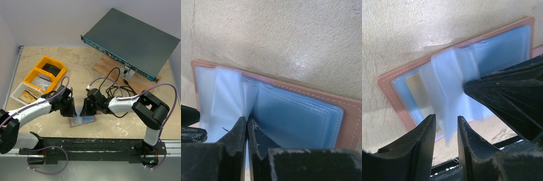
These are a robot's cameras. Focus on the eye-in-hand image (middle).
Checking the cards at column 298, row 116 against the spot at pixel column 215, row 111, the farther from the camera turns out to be the spot at pixel column 215, row 111.
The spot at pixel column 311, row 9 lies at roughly 94 millimeters from the camera.
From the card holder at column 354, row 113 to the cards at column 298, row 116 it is 33 millimeters.
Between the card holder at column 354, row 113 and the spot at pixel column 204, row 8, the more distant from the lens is the spot at pixel column 204, row 8.
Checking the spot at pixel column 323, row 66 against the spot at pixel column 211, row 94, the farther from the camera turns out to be the spot at pixel column 211, row 94.
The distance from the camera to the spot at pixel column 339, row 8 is 87 millimeters.
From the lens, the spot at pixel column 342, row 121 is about 105 millimeters away.
